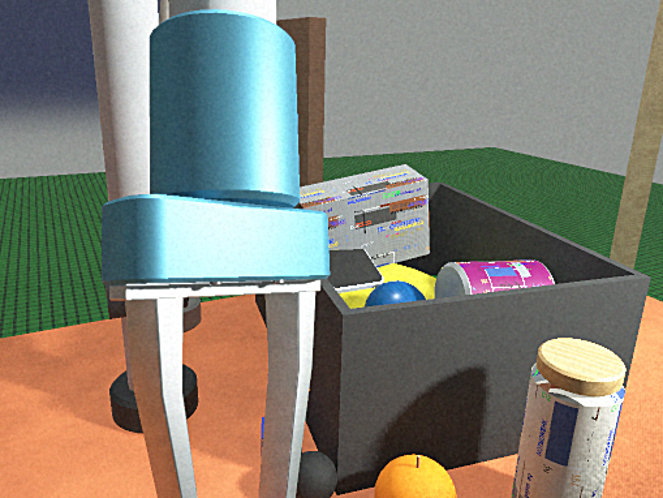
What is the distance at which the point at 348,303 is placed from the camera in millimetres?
679

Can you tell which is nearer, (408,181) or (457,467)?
(457,467)

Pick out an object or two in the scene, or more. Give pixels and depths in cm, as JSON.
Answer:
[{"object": "ball", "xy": [315, 479], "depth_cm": 43.9}, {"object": "jar", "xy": [567, 439], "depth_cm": 39.0}, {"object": "box", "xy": [374, 213], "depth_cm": 65.1}]

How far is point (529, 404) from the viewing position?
41.5 centimetres

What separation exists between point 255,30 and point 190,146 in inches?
2.25

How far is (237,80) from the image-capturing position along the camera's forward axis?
0.22 meters

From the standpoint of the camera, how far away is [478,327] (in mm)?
457

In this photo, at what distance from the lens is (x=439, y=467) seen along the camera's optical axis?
1.403ft

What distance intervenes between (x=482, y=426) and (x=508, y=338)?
3.51 inches

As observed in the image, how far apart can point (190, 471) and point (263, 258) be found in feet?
0.29

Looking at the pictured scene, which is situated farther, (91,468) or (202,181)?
(91,468)

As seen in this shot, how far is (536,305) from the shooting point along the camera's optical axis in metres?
0.47

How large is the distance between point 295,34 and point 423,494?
8.818 ft

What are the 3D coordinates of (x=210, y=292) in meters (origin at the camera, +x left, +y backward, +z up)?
(0.052, -0.234, -0.019)

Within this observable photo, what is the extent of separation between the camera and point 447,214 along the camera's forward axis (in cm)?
83.4

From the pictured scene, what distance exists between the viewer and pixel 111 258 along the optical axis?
21.3cm

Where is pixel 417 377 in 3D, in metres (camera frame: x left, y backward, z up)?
(-0.071, -0.454, -0.106)

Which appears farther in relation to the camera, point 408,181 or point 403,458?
point 408,181
